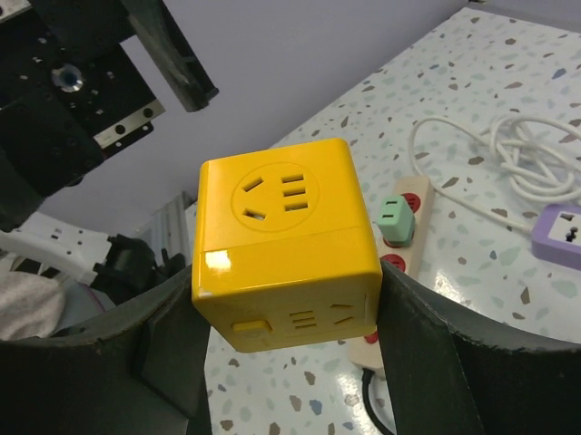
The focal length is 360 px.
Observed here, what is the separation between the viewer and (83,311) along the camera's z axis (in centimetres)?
72.7

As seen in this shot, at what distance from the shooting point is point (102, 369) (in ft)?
0.201

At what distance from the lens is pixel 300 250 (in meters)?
0.106

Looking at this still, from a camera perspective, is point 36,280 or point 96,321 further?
point 36,280

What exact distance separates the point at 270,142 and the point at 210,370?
19.52 inches

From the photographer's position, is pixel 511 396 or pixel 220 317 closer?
pixel 511 396

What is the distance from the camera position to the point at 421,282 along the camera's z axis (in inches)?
16.02

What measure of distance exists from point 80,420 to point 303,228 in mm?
71

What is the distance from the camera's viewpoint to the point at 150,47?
0.547 ft

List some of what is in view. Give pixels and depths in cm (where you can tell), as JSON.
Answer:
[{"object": "power strip", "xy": [417, 246], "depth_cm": 41.3}, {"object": "others", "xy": [281, 245], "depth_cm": 10.8}, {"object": "white cable", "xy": [509, 153]}]

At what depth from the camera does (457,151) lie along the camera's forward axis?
490 mm

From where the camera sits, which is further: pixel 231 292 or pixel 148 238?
pixel 148 238

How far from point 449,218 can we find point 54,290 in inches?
31.57

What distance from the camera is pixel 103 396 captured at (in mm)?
62

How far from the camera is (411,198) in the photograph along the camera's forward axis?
0.445 m

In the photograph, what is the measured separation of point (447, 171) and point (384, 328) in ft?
1.333

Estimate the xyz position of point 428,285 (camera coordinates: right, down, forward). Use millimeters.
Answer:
(147, 70, 401)

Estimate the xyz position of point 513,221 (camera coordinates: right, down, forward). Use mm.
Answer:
(233, -1, 383)
